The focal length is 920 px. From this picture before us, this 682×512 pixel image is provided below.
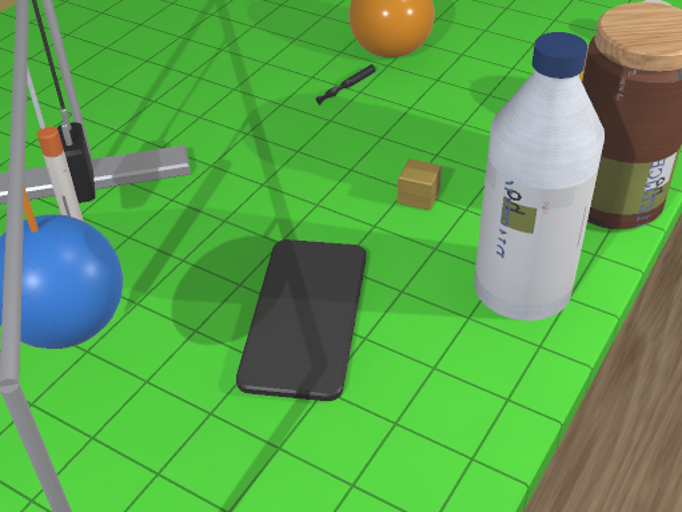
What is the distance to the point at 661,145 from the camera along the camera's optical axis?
65.3 centimetres

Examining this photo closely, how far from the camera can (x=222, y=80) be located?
881 millimetres

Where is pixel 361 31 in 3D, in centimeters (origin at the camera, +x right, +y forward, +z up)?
(1.9, 87.1, 21.0)

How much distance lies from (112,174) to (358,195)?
7.95 inches

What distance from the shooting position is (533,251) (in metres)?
0.600

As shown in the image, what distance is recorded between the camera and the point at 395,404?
591 millimetres

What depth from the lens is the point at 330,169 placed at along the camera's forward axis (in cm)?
77.6

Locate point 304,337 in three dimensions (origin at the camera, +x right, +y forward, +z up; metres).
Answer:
(-0.024, 0.624, -0.055)

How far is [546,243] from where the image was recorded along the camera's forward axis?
0.595 meters

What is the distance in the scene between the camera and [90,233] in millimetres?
447

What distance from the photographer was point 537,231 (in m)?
0.588

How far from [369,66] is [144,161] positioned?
241 millimetres

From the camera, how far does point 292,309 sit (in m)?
0.644

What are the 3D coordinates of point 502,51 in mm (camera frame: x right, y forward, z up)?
(157, 909, 199)
